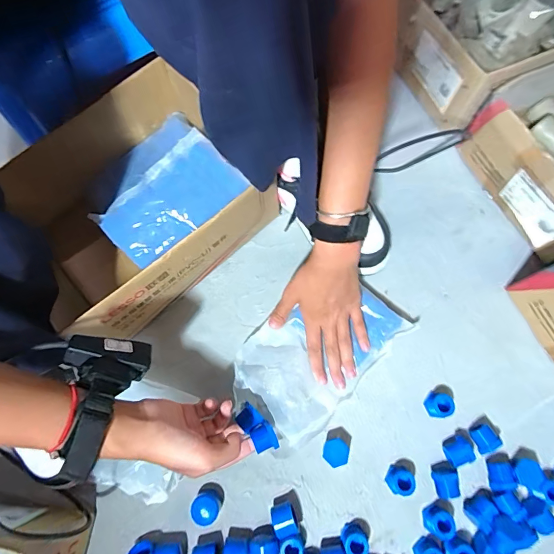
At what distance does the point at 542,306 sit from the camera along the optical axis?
1.501 ft

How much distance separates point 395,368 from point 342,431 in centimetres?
10.5

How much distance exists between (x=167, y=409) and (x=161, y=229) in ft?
0.69

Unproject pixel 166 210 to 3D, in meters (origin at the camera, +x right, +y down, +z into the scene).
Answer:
(-0.134, -0.081, 0.456)

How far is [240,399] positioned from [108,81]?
0.42 m

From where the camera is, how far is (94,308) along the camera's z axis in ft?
1.24

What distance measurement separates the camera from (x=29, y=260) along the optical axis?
0.33 m

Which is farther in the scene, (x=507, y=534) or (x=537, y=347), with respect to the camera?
(x=537, y=347)

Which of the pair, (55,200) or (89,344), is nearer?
(89,344)

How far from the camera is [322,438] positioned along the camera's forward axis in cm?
45.8

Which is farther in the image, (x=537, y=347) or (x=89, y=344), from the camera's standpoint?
(x=537, y=347)

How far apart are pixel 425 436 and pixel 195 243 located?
1.182 ft

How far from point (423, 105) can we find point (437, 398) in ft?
1.45

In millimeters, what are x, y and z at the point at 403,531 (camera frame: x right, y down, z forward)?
(144, 289, 427)

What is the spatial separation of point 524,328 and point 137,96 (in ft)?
1.94

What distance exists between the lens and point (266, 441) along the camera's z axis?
40.4 centimetres

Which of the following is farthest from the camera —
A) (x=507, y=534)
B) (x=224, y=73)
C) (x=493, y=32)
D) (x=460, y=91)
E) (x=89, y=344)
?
(x=460, y=91)

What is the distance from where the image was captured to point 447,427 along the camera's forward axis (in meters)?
0.46

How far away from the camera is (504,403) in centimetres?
46.8

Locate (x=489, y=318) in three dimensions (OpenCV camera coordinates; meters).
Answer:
(0.284, 0.056, 0.503)

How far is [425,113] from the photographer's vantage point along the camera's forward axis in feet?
2.00

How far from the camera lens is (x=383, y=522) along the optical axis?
1.414 ft

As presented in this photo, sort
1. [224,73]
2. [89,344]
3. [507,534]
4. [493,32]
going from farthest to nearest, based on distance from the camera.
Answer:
[493,32], [507,534], [89,344], [224,73]
